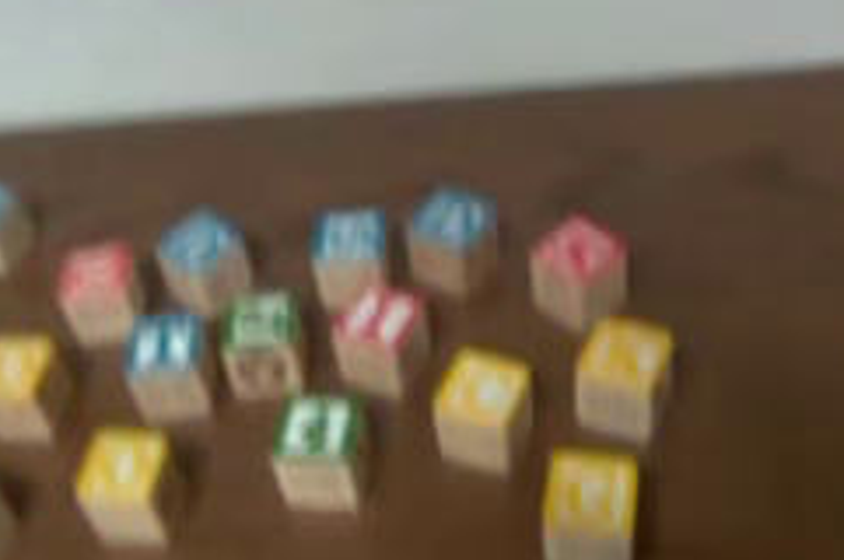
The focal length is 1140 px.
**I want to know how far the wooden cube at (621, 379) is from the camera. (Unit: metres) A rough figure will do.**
0.43 m.

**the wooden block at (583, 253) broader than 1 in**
Yep.

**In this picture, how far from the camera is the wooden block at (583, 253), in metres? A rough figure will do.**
0.47 m.

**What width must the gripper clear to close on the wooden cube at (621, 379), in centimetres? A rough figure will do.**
3 cm.

